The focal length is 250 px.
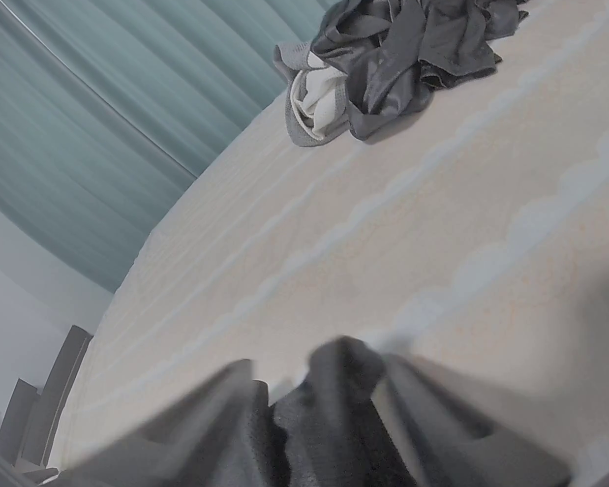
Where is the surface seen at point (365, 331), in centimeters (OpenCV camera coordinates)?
(2.7, 3.9, 10.8)

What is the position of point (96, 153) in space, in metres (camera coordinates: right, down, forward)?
(-1.337, -0.556, 1.301)

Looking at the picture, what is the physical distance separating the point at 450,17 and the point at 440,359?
0.276 m

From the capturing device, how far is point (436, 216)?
0.115 m

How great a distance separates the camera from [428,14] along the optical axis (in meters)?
0.167

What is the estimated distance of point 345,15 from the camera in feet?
0.567

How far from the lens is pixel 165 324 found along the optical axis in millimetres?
296

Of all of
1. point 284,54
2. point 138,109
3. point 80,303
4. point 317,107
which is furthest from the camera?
point 80,303

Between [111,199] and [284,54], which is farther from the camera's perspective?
[111,199]

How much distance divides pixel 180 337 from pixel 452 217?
26.2 centimetres

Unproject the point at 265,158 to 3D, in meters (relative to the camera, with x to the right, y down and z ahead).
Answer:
(-0.066, -0.143, 0.413)

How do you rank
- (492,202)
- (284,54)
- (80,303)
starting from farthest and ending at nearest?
(80,303), (284,54), (492,202)

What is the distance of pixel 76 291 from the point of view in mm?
1802

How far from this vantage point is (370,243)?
0.448 ft

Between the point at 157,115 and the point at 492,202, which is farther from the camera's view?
the point at 157,115

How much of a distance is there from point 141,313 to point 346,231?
45.4 cm

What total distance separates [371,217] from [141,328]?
41.2 cm

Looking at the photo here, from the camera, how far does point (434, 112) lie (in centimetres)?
16.1

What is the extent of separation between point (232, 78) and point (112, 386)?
1.400m

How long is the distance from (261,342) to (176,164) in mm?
1575

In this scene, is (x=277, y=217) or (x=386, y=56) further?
(x=277, y=217)

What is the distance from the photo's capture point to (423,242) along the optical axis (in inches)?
4.43

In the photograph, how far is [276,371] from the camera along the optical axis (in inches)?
5.10
